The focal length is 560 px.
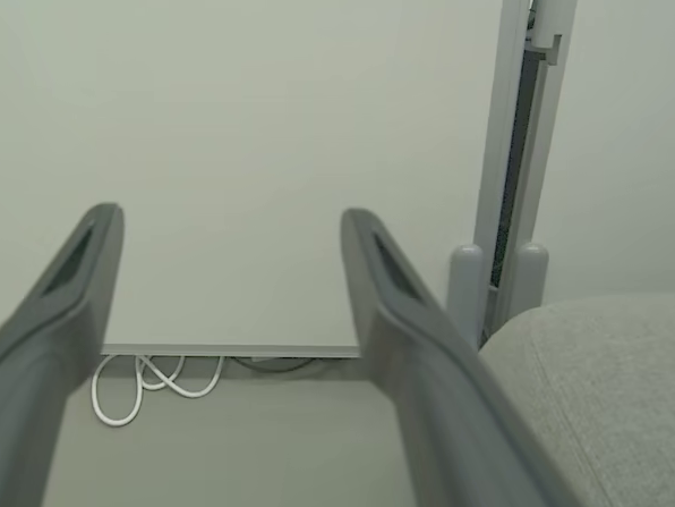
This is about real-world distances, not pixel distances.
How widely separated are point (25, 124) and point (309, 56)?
14.14 inches

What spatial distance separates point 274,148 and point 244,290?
0.689ft

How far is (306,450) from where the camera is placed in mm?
754

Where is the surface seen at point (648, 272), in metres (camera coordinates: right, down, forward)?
(0.394, 0.022, 0.789)

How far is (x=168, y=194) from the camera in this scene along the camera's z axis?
0.679m

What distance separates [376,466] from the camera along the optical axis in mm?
742

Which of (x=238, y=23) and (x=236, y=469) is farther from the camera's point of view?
(x=236, y=469)

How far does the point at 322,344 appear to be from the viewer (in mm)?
810

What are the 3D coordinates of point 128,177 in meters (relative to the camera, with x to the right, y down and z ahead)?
(-0.264, -0.095, 0.664)

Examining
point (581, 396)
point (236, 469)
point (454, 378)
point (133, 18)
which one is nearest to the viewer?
point (454, 378)

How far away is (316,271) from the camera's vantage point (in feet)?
2.466

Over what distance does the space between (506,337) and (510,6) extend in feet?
1.191

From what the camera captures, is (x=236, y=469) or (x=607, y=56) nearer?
(x=607, y=56)

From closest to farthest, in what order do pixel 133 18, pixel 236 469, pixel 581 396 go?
pixel 581 396
pixel 133 18
pixel 236 469

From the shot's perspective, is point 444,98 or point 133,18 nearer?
point 133,18

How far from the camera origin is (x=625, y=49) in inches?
25.39

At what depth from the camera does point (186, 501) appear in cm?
67.2

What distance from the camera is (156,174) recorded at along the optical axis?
2.179 ft

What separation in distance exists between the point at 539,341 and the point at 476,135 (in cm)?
31.6

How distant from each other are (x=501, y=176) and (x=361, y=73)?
0.707 ft

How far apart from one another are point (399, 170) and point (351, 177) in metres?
0.058

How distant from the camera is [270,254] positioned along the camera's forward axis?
28.89 inches

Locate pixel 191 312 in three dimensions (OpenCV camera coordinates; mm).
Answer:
(-206, 84, 768)
